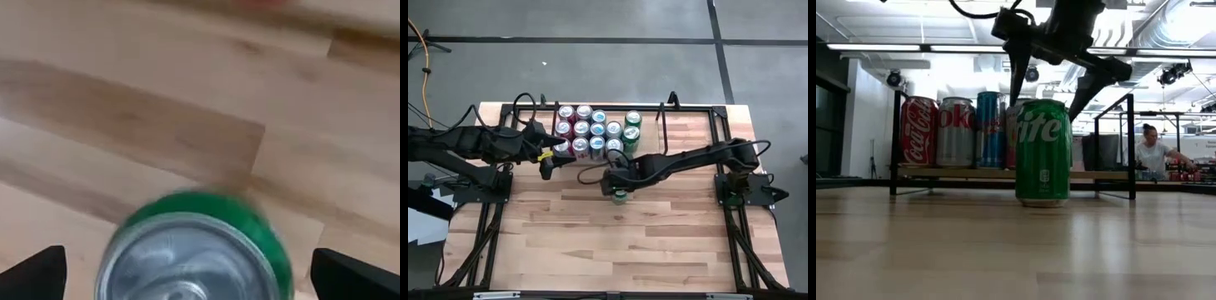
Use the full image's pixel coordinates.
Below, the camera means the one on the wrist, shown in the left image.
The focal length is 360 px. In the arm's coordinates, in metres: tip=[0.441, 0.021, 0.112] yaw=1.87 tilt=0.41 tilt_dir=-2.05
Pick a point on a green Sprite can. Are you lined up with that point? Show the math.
Green Sprite can: at (193, 293)
Spot straight below the gripper: (199, 260)
Gap right in the picture ≈ -0.001 m
Gap up in the picture ≈ -0.009 m
Picture right, in the arm's axes = (cos(yaw), sin(yaw)) = (cos(1.87), sin(1.87)) = (-0.295, 0.956)
Picture up, in the arm's axes = (-sin(yaw), cos(yaw)) = (-0.956, -0.295)
Move = gap right × picture right + gap up × picture up = -0.001 × (-0.295, 0.956) + (-0.009) × (-0.956, -0.295) = (0.009, 0.002) m
Target = tip + move = (0.441, 0.021) + (0.009, 0.002) = (0.450, 0.023) m
Length of the move = √(0.009² + 0.002²) = 0.009 m
Lined up (within 0.02 m)? 0.009 < 0.02, so yes
